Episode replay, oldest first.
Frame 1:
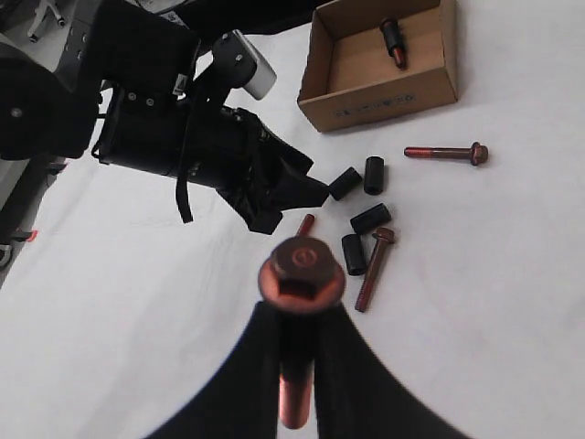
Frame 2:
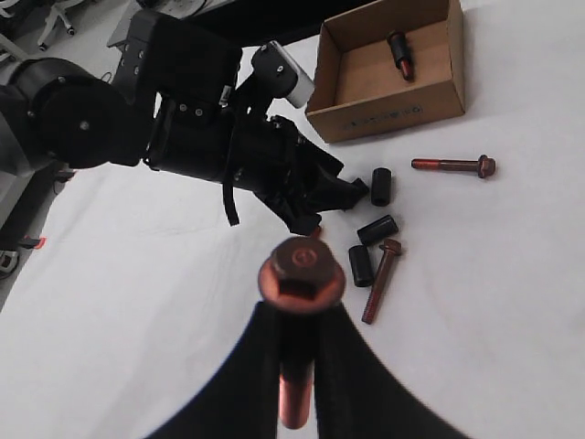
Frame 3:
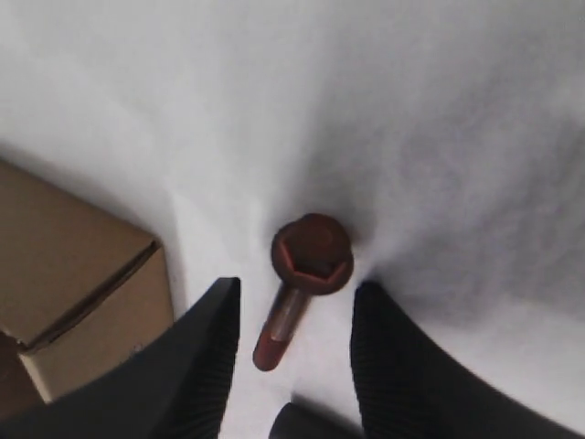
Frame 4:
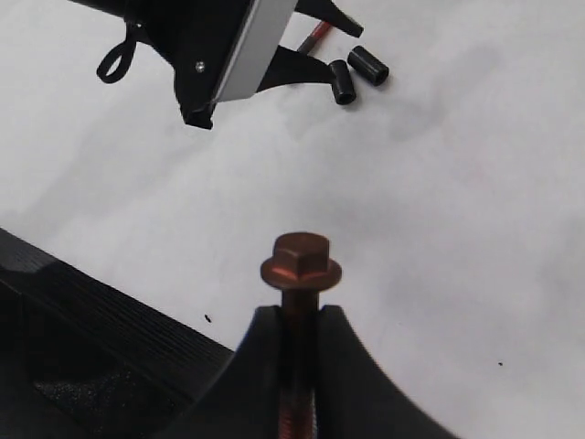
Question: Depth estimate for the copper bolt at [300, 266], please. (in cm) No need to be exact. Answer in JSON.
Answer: {"answer_cm": 10}

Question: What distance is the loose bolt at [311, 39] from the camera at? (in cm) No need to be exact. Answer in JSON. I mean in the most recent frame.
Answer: {"answer_cm": 41}

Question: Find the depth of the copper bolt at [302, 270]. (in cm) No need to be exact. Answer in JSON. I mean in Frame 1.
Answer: {"answer_cm": 10}

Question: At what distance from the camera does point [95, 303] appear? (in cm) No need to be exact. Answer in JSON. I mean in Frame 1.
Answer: {"answer_cm": 57}

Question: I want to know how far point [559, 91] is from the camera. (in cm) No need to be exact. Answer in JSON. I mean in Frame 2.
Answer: {"answer_cm": 40}

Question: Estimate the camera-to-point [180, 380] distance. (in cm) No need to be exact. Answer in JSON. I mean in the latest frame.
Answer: {"answer_cm": 36}

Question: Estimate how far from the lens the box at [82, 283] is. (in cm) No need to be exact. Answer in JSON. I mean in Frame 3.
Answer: {"answer_cm": 14}

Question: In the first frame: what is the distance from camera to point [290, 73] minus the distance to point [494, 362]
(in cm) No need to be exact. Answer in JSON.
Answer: {"answer_cm": 28}

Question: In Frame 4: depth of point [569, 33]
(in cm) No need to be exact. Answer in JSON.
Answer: {"answer_cm": 34}

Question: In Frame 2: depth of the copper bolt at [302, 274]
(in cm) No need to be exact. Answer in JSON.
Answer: {"answer_cm": 9}

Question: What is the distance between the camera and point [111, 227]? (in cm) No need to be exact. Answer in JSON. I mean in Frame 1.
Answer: {"answer_cm": 63}

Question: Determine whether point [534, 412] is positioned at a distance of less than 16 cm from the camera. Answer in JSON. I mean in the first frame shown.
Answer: {"answer": false}

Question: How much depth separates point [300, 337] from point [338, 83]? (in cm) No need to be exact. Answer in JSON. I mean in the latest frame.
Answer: {"answer_cm": 27}

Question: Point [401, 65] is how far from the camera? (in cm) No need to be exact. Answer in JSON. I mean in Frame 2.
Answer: {"answer_cm": 49}

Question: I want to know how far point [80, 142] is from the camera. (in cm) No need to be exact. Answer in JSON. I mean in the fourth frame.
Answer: {"answer_cm": 49}

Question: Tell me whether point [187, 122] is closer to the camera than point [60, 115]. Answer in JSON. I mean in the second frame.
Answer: {"answer": false}

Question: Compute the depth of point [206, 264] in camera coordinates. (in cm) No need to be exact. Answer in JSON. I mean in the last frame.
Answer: {"answer_cm": 39}

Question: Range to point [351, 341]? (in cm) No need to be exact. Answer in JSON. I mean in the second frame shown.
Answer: {"answer_cm": 9}

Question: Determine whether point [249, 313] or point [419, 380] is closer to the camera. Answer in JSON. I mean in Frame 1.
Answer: {"answer": "point [419, 380]"}

